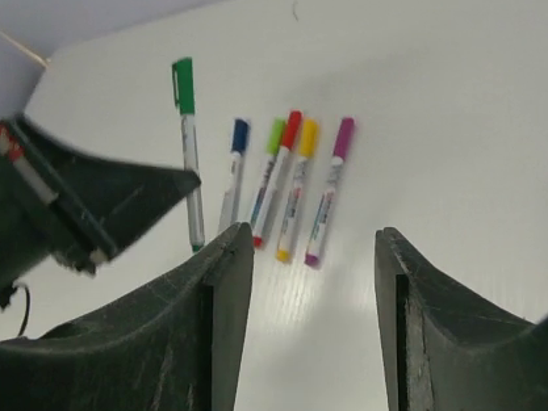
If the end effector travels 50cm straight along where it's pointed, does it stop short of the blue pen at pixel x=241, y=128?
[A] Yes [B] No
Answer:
[B]
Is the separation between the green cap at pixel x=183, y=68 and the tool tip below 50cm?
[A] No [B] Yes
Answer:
[B]
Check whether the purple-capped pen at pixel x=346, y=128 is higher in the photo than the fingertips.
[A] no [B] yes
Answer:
[B]
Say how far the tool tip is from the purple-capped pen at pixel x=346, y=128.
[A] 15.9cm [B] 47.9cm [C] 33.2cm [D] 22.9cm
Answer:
[C]
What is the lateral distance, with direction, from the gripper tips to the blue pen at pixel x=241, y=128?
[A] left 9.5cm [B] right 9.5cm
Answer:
[A]
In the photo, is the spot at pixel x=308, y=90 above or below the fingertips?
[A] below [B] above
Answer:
[B]
